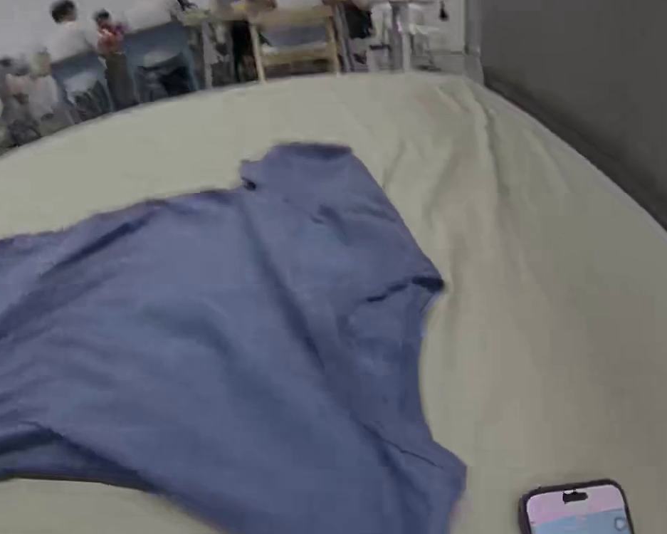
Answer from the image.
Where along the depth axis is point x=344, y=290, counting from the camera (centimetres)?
Approx. 35.5 cm.
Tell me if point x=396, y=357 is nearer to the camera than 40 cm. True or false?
True.
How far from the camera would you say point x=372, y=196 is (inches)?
Approx. 19.8 in.
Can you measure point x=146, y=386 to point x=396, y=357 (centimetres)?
Approx. 19.7 cm.
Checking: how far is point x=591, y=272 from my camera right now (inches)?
Approx. 15.4 in.
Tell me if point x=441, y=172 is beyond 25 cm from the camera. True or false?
True.
